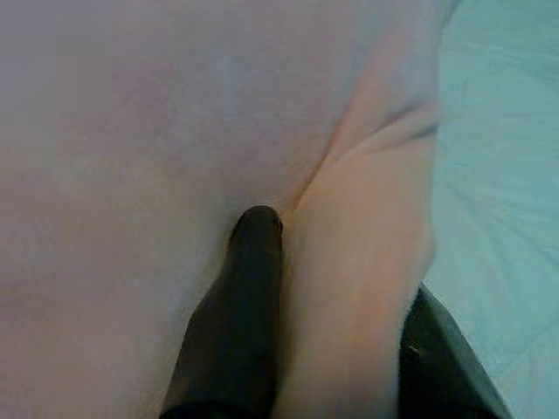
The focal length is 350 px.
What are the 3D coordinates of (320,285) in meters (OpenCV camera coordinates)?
(0.008, 0.015, 0.065)

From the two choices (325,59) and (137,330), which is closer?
(137,330)

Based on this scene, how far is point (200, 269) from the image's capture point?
8.6 cm

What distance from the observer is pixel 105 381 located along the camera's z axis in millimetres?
73

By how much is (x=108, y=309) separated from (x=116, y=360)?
0.011 metres

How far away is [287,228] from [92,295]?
1.84 inches

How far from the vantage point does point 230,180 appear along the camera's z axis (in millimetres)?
94

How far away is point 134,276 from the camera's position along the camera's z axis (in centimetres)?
8.1

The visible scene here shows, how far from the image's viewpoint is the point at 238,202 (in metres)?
0.095

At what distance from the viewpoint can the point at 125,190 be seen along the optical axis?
0.082m

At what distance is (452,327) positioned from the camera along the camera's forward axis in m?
0.063

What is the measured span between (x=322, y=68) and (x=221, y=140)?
1.40 inches

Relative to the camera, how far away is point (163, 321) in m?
0.080

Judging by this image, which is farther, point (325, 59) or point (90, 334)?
point (325, 59)

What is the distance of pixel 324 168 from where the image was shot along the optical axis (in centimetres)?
9.9

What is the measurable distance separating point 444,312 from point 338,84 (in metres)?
0.066

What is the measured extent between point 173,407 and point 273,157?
6.3 centimetres

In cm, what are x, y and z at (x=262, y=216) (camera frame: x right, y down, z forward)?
(-0.4, 0.3, 8.7)

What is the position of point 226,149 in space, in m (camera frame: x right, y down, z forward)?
(-0.014, -0.015, 0.093)

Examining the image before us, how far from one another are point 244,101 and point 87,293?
59mm
